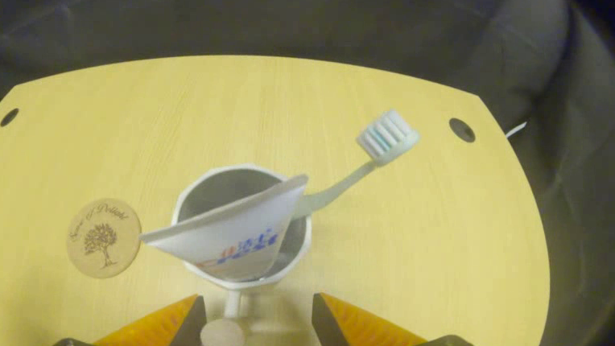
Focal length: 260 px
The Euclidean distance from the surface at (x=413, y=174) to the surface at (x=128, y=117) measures 37 centimeters.
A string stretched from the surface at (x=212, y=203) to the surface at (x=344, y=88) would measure 30 centimeters.
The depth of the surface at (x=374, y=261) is 22 centimeters.
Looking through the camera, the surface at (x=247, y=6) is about 39 centimeters away.
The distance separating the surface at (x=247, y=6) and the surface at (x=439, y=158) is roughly 44 centimeters.
